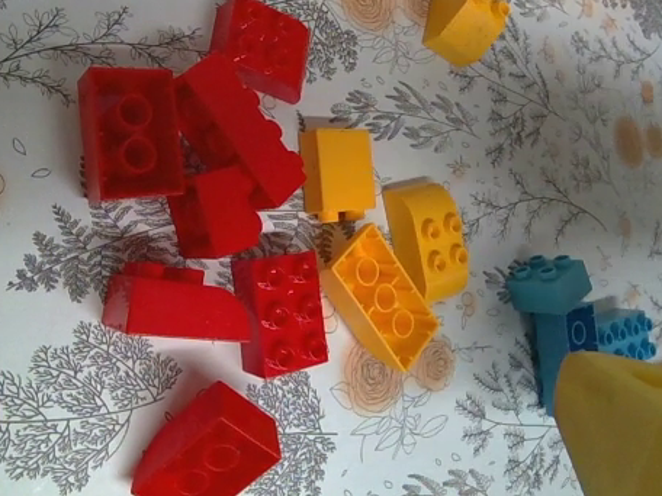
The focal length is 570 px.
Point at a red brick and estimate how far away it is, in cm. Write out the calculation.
Location: (208, 451)
Edges: (170, 420), (236, 493)
Size in pixels = √((236 - 170)² + (493 - 420)²) = 98 px
Real size ≈ 3.6 cm
Distance from the camera = focal length · real size / size in pixels = 570 · 3.6 / 98 = 20.9 cm
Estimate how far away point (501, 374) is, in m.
0.322
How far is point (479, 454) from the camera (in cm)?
30.5
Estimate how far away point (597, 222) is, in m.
0.389
